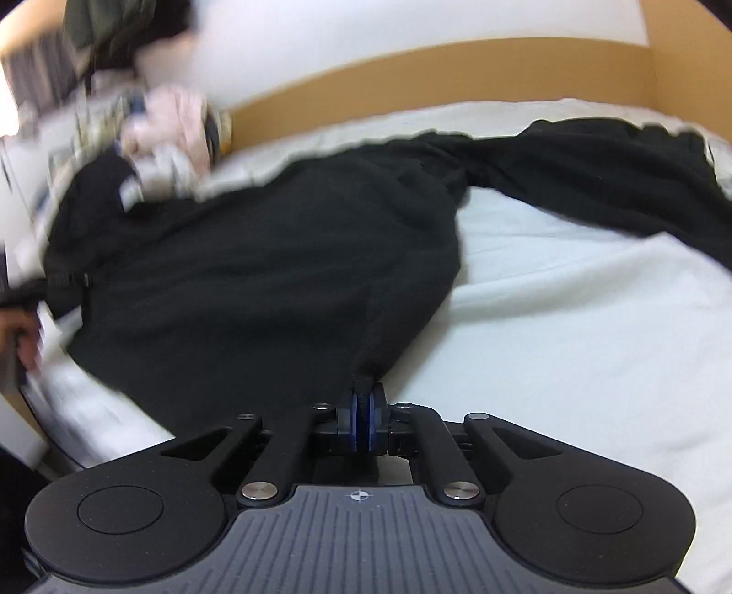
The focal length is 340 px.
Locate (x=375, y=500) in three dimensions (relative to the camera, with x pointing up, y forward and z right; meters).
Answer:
(-0.035, 0.055, 0.001)

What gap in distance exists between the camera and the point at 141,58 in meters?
1.082

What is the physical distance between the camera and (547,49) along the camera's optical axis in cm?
65.9

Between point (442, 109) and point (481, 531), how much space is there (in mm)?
1022

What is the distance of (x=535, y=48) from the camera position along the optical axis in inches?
26.46

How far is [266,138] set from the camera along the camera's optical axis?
1.237m

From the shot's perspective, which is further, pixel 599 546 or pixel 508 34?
pixel 508 34

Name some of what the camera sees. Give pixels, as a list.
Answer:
- white bed sheet (572, 297)

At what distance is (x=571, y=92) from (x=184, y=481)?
3.738 feet

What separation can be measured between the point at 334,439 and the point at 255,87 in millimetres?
1445

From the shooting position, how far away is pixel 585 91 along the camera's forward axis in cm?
69.1

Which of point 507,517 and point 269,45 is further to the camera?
point 269,45

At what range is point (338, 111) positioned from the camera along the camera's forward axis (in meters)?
1.059

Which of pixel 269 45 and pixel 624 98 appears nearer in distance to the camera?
pixel 624 98

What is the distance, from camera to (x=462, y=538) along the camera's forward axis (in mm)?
43

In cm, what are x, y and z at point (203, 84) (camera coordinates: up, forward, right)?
(100.9, 114.1, -73.9)

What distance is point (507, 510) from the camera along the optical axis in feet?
0.161

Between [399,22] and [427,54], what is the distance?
5.85 inches
